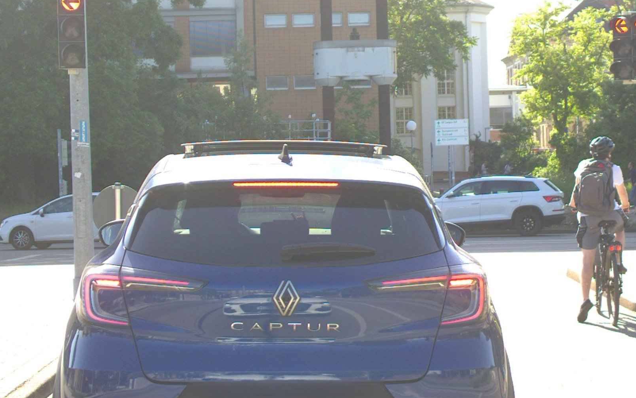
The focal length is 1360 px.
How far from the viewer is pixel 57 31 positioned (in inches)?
2098

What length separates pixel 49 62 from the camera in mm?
52392

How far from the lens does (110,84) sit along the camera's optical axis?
52362mm

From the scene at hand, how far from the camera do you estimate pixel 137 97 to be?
52.9 metres

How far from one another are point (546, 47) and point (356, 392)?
75.2 metres

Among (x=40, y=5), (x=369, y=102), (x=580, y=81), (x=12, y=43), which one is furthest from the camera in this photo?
(x=580, y=81)

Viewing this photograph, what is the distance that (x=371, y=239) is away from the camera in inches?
195

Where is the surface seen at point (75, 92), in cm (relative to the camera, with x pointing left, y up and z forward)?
(931, 404, 5225)

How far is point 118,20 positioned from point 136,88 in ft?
10.4

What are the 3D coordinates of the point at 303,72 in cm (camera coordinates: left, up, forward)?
(84, 733, 7946)

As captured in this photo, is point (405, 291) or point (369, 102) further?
point (369, 102)

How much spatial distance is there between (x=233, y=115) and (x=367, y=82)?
27091mm

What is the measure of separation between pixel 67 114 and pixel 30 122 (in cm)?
252

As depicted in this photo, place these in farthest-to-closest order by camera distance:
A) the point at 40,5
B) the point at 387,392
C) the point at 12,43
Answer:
the point at 40,5
the point at 12,43
the point at 387,392

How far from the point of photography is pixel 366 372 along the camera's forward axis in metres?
4.88

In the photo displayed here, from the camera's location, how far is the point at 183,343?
4.90 meters

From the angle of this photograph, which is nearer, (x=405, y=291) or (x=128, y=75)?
(x=405, y=291)

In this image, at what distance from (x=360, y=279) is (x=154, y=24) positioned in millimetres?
50772

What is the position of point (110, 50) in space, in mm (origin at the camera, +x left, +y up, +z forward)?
(8111, 5760, 53128)

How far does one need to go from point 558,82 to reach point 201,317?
241 ft

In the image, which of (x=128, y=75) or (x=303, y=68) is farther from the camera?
(x=303, y=68)

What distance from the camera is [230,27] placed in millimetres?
79526

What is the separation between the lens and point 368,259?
4.85m
